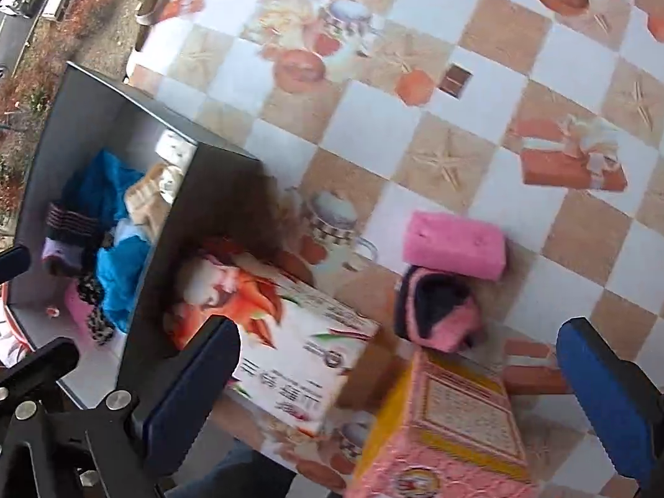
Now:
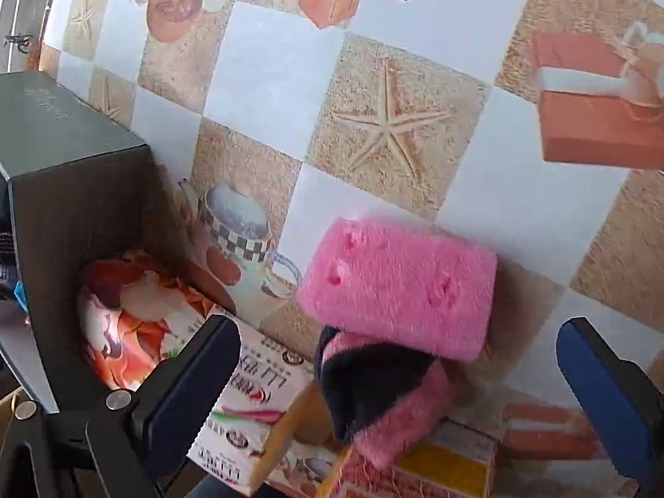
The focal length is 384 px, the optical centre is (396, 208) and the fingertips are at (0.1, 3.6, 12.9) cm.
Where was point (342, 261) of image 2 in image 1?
[425, 227]
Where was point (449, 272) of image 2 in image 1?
[483, 234]
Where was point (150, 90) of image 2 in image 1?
[270, 123]
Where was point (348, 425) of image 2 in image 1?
[430, 321]
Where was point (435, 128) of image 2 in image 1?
[469, 165]
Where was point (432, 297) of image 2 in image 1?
[475, 245]
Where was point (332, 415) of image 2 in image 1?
[417, 319]
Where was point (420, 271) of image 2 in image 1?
[467, 233]
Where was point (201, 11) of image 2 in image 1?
[324, 79]
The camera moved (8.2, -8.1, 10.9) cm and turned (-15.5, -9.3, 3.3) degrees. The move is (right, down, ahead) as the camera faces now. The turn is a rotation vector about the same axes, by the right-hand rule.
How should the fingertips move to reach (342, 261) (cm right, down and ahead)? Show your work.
In image 1: (425, 227)
Lens distortion: small
Without the rotation = (425, 227) rotated by (15.5, 9.3, -3.3) degrees = (489, 117)
Shift in x = 489 - 342 = 147 px
Pixels from centre = 489 - 396 = 93 px
Depth = (focal length * move right - pixels from centre * move ahead) / shift = (384 * 8.2 - 93 * 10.9) / 147 = (3148.8 - 1013.7) / 147 = 2135.1 / 147 = 14.5 cm
Right of the camera = (x - centre x) * depth / focal length = (342 - 396) * 14.5 / 384 = -2.0 cm
Down from the camera = (y - centre y) * depth / focal length = (261 - 208) * 14.5 / 384 = 2.0 cm
From the fingertips = (right, down, depth) - fingertips = (-2.0, 2.0, 14.5) - (0.1, 3.6, 12.9) = (-2.1, -1.6, 1.6) cm
Between the fingers? no
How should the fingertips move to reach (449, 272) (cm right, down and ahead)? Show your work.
In image 1: (483, 234)
Lens distortion: small
Without the rotation = (483, 234) rotated by (15.5, 9.3, -3.3) degrees = (553, 120)
Shift in y = 120 - 272 = -152 px
Pixels from centre = 120 - 208 = -88 px
Depth = (focal length * move down - pixels from centre * move ahead) / shift = (384 * (-8.1) - (-88) * 10.9) / (-152) = (-3110.4 - (-959.2)) / (-152) = -2151.2 / (-152) = 14.2 cm
Right of the camera = (x - centre x) * depth / focal length = (449 - 396) * 14.2 / 384 = 2.0 cm
Down from the camera = (y - centre y) * depth / focal length = (272 - 208) * 14.2 / 384 = 2.4 cm
From the fingertips = (right, down, depth) - fingertips = (2.0, 2.4, 14.2) - (0.1, 3.6, 12.9) = (1.9, -1.2, 1.3) cm
Between the fingers? maybe
